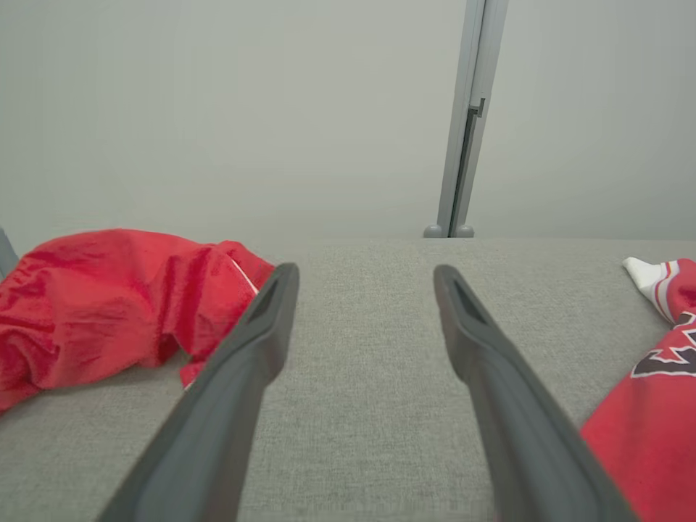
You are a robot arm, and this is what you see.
Can you tell how far the spot at (684, 502) is from the camera? I need it in centimeters.
Answer:
15.5
Distance of the spot at (140, 159) from camera < 56 cm?
Answer:
no
Now determine: the spot at (206, 396) or the spot at (304, 225), which is farther from the camera?
Answer:
spot at (304, 225)
Which one is more distant from the lens: the spot at (156, 75) or the spot at (313, 296)?
Answer:
spot at (156, 75)
For this image, determine the depth of the spot at (48, 131). I need it in centimeters.
Answer:
69.2
